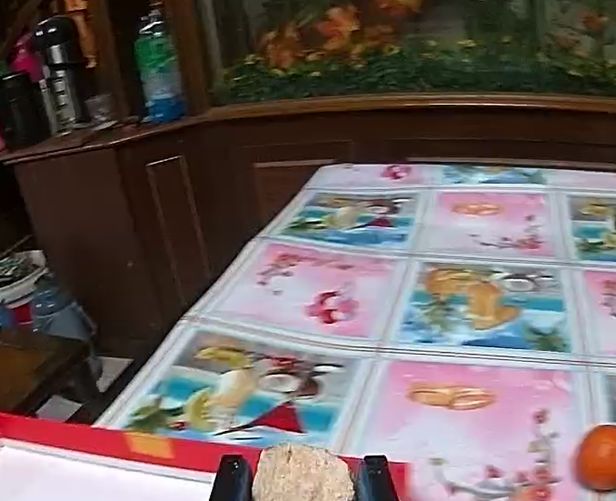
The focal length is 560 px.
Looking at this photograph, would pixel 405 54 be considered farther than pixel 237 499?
Yes

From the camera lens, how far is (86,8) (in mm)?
1614

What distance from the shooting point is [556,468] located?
265 mm

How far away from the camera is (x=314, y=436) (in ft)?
1.035

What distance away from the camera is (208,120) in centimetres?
147.0

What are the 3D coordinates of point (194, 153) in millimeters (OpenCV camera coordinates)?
(-313, -276, 1534)

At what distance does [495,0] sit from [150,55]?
2.978ft

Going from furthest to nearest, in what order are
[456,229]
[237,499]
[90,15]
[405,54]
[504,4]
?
[90,15] → [405,54] → [504,4] → [456,229] → [237,499]

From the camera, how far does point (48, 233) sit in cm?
164.5

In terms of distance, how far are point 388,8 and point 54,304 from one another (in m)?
1.263

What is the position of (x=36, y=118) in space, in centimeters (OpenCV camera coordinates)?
(-84.9, -44.0, 159.9)

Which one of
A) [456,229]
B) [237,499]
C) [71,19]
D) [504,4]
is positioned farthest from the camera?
[71,19]

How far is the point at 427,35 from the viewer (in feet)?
4.366

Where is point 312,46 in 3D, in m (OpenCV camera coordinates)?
(0.011, -0.535, 1.402)

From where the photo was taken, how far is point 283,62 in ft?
4.776

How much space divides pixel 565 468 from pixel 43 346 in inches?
37.71

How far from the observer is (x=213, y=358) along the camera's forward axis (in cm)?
38.7

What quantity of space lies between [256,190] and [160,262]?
35.5 cm

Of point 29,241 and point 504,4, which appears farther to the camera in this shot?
point 29,241

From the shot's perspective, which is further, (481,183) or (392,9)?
(392,9)

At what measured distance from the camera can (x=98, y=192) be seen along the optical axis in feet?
4.962

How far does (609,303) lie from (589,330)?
0.151 ft

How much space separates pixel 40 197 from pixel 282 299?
140.6cm
